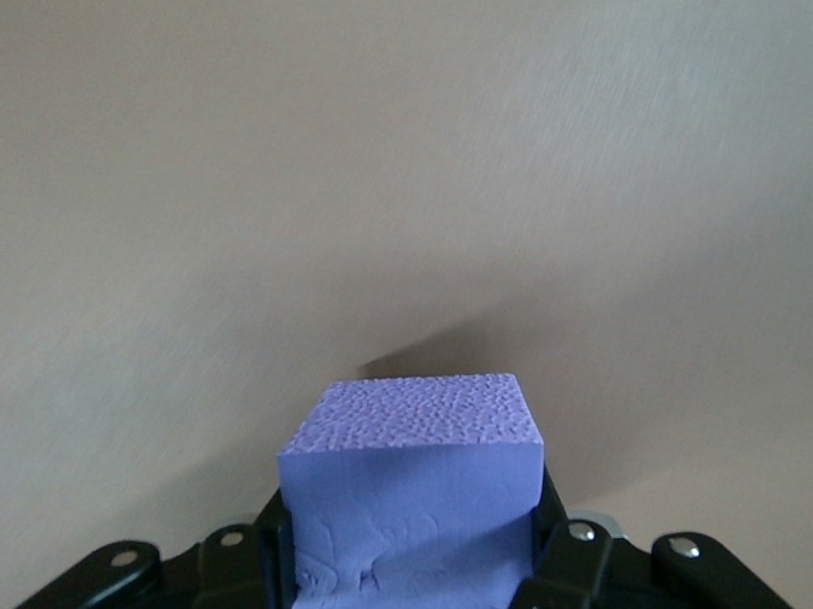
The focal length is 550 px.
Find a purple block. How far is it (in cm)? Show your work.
Pixel: (411, 476)
Opposite edges: (283, 495), (538, 495)
Span in the image = 538 - 283 = 255 px
Actual span: about 5.8 cm
Distance = focal length * actual span / span in the image = 550 * 5.8 / 255 = 12.5 cm
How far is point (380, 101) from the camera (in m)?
0.181
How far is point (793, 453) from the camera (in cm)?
19.1
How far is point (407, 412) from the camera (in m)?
0.142
